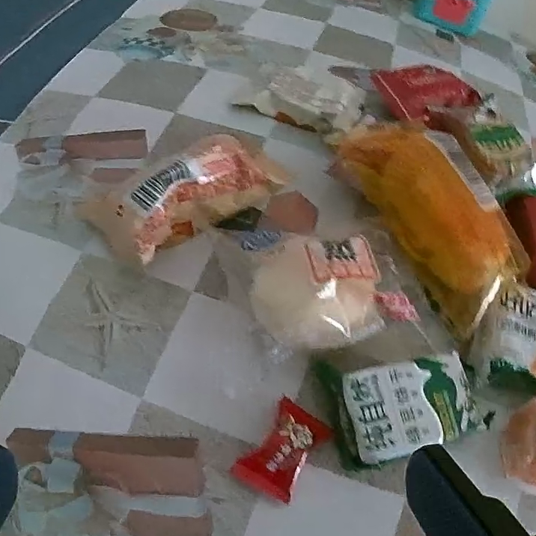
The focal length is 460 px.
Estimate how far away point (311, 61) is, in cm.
31.8
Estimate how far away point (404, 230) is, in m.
0.200
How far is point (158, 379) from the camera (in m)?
0.213
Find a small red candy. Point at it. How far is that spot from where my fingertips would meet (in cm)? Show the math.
Where the fingertips would meet: at (208, 436), depth ≈ 13.1 cm
Small red candy: at (284, 450), depth ≈ 18.3 cm
Ahead = object depth - fingertip depth = 18.3 - 13.1 = 5.2 cm
Right of the fingertips ≈ 3.1 cm
Down from the fingertips ≈ 2.0 cm
Distance = √(ahead² + right² + down²) = √(5.2² + 3.1² + 2.0²) = 6.4 cm
